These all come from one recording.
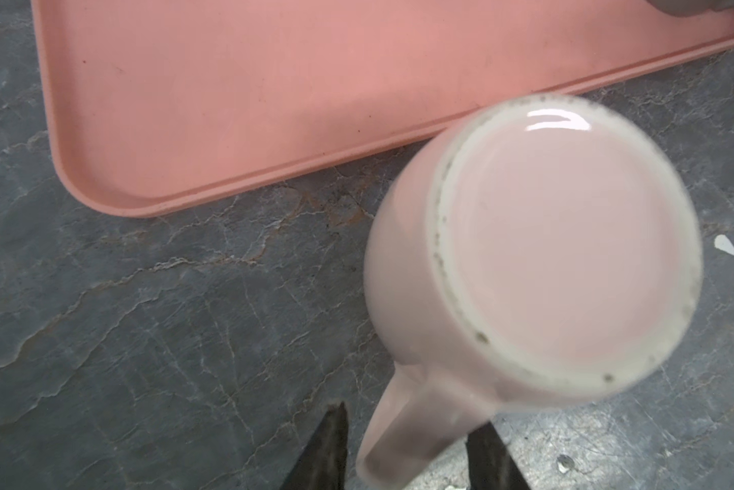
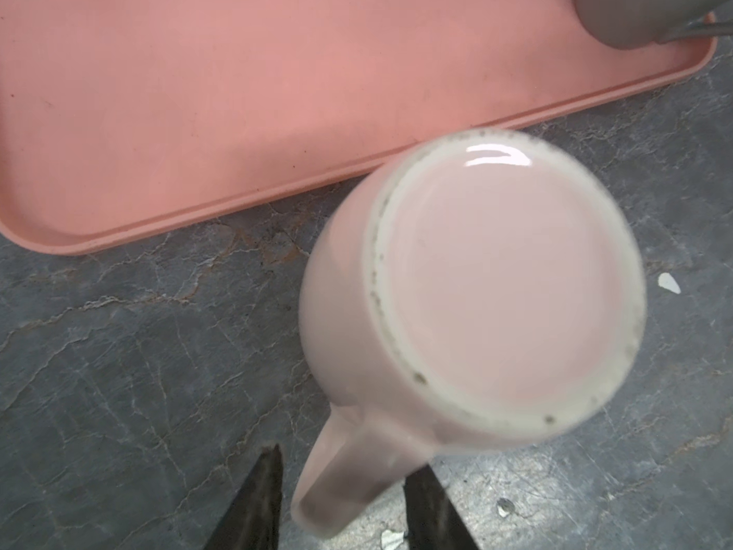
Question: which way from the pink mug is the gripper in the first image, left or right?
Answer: left

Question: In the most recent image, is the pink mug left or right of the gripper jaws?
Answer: right

